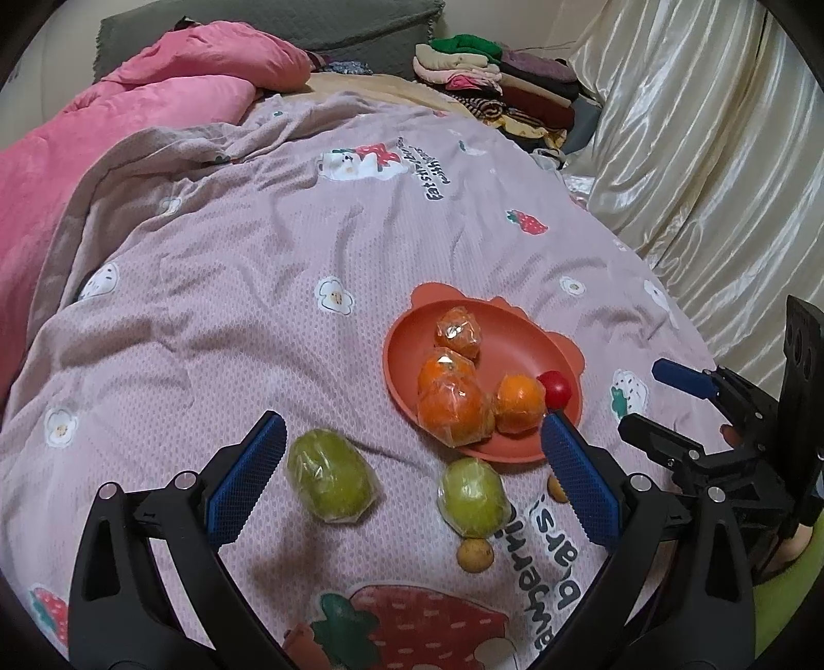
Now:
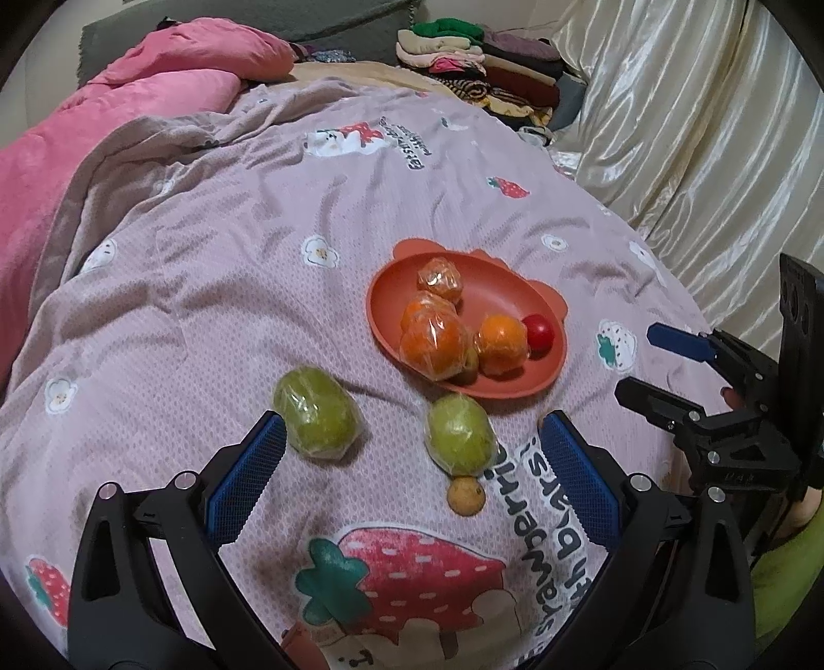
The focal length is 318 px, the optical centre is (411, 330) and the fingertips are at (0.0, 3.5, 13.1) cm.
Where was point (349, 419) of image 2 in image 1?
[365, 487]
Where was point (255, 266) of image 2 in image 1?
[265, 311]
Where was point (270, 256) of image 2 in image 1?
[281, 297]
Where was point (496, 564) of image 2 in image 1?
[500, 616]
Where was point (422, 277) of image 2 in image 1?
[441, 329]
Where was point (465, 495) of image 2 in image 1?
[475, 557]
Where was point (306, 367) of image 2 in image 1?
[321, 430]
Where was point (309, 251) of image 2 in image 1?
[324, 295]
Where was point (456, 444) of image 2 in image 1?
[470, 511]
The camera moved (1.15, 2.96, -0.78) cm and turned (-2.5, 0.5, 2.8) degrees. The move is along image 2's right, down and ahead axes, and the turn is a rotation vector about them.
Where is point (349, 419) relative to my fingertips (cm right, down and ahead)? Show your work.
In image 1: (365, 487)
Lens distortion: too large to triangulate
Depth by eye ≈ 16.0 cm
Right of the camera ≈ -3.3 cm
Down from the camera ≈ 4.7 cm
Offset = (right, down, depth) − fingertips = (-3.3, 4.7, 16.0) − (0.0, 3.5, 13.1) = (-3.3, 1.2, 2.9) cm
If I closed now, would that point be between the fingertips? no
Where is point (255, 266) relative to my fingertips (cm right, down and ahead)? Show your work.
In image 1: (265, 311)
Lens distortion: too large to triangulate
Depth by eye ≈ 20.7 cm
Right of the camera ≈ -11.4 cm
Down from the camera ≈ -4.6 cm
Offset = (right, down, depth) − fingertips = (-11.4, -4.6, 20.7) − (0.0, 3.5, 13.1) = (-11.4, -8.1, 7.6) cm
If I closed now, would that point be between the fingertips? no
